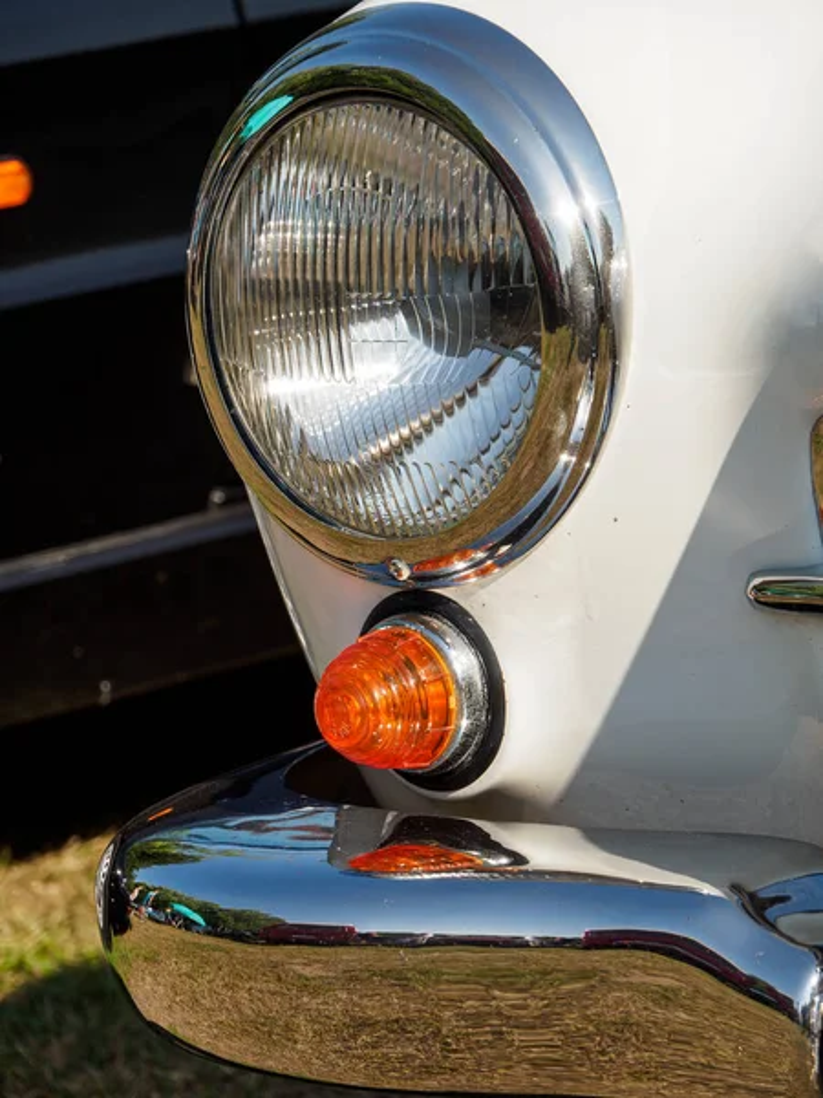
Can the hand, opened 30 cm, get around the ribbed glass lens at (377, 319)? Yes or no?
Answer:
Yes
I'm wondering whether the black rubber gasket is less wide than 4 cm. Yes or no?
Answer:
No
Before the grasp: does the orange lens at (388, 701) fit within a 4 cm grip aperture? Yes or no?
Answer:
No
